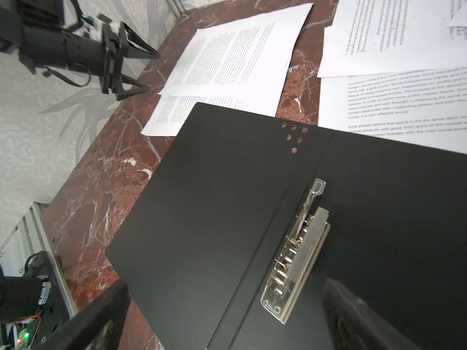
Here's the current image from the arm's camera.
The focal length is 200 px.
For the folder to end up at the metal clip, does it shift right or left? Answer in JSON.
=> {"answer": "left"}
Would advancing the gripper 10 centimeters along its pointing direction carry the fingertips beyond the point level with the folder? Answer in JSON.
=> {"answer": true}
